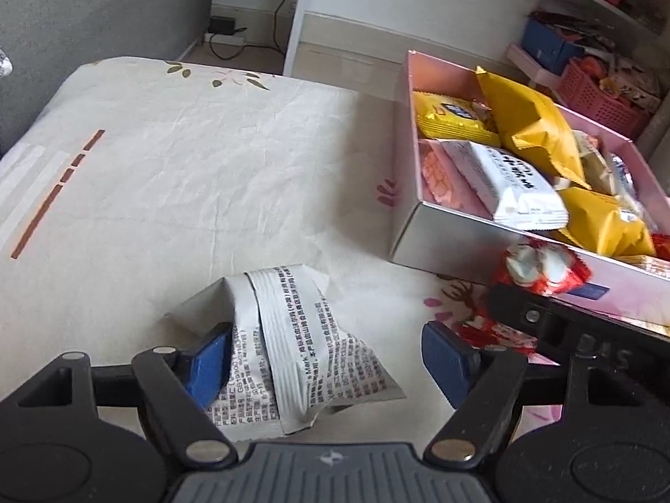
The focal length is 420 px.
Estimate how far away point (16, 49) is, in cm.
28.1
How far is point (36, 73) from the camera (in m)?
0.327
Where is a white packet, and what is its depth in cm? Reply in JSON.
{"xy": [294, 363], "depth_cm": 13.4}
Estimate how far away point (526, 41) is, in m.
1.009
